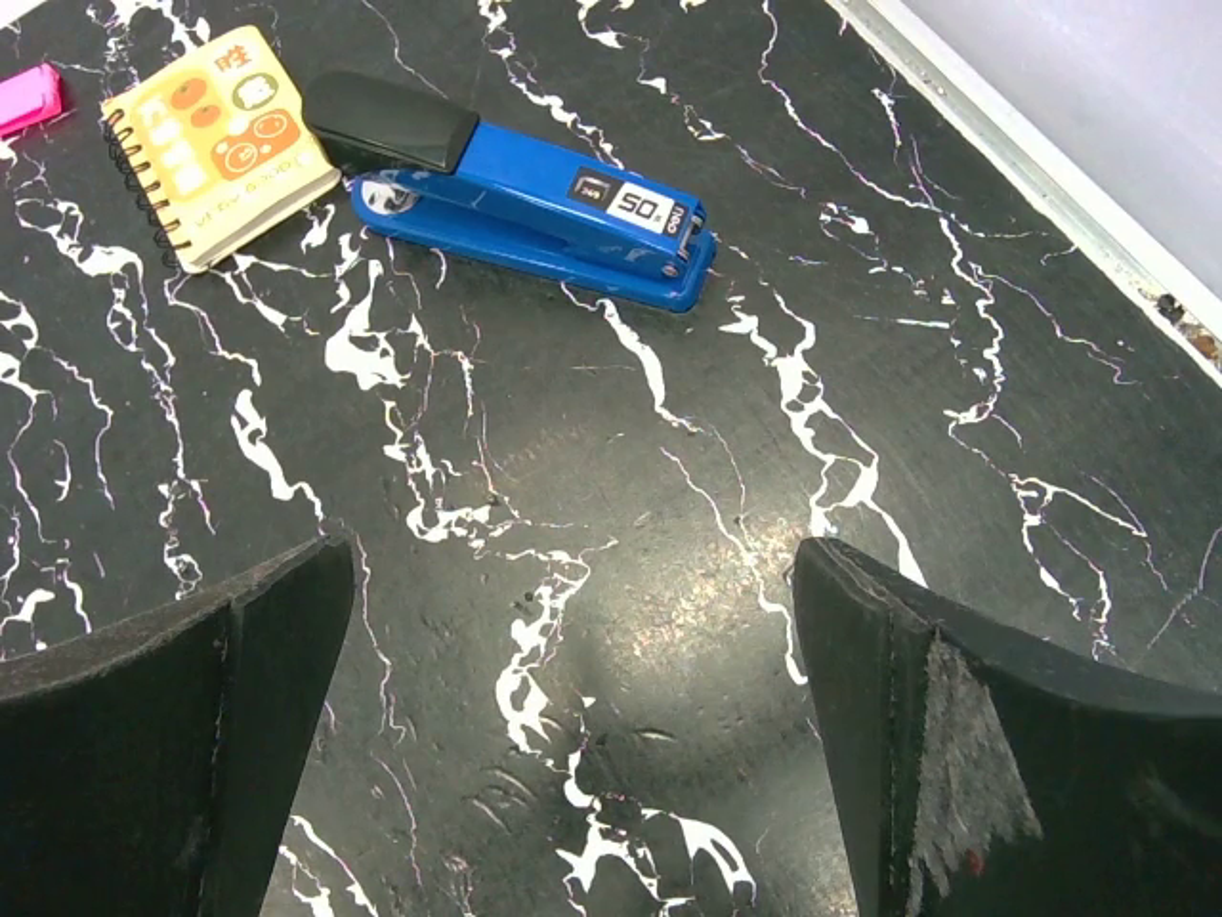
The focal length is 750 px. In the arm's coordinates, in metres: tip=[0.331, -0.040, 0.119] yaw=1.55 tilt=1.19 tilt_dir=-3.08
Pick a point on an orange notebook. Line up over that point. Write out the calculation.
Orange notebook: at (220, 144)
Where the gripper would land: (649, 610)
Offset right in the image ≈ -0.180 m
Offset up in the image ≈ 0.203 m
Image right, in the arm's axes = (cos(yaw), sin(yaw)) = (cos(1.55), sin(1.55)) = (0.021, 1.000)
Image up, in the arm's axes = (-sin(yaw), cos(yaw)) = (-1.000, 0.021)
Move = offset right · image right + offset up · image up = -0.180 · (0.021, 1.000) + 0.203 · (-1.000, 0.021) = (-0.207, -0.176) m
New position = tip + move = (0.331, -0.040) + (-0.207, -0.176) = (0.124, -0.216) m
Distance to move = √((-0.207)² + (-0.176)²) = 0.272 m
Lined up before the move (within 0.02 m)? 0.272 ≥ 0.02, so no
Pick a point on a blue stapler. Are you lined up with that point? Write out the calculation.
Blue stapler: at (516, 191)
Where the gripper would land: (649, 610)
Offset right in the image ≈ -0.034 m
Offset up in the image ≈ 0.133 m
Image right, in the arm's axes = (cos(yaw), sin(yaw)) = (cos(1.55), sin(1.55)) = (0.021, 1.000)
Image up, in the arm's axes = (-sin(yaw), cos(yaw)) = (-1.000, 0.021)
Move = offset right · image right + offset up · image up = -0.034 · (0.021, 1.000) + 0.133 · (-1.000, 0.021) = (-0.134, -0.031) m
New position = tip + move = (0.331, -0.040) + (-0.134, -0.031) = (0.197, -0.071) m
Distance to move = √((-0.134)² + (-0.031)²) = 0.138 m
Lined up (within 0.02 m)? 0.138 ≥ 0.02, so no
